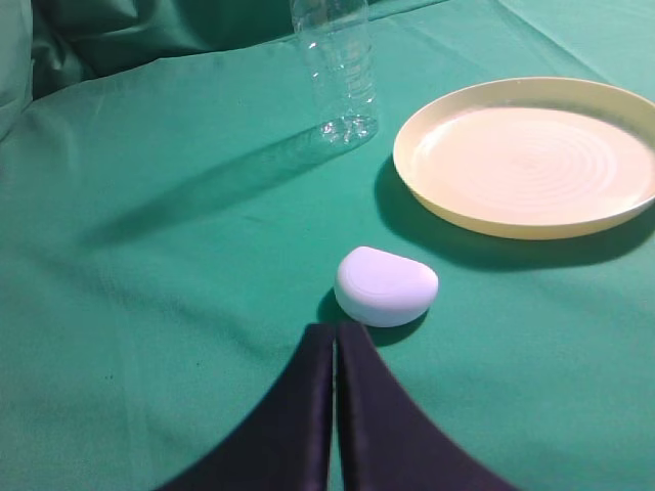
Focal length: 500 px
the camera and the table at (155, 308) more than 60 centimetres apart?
No.
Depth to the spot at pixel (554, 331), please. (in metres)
0.263
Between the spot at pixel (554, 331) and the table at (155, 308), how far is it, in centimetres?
25.0
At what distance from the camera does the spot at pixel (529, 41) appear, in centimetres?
50.0
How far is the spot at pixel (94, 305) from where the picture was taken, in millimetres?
364
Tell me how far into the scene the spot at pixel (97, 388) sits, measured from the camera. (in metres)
0.311
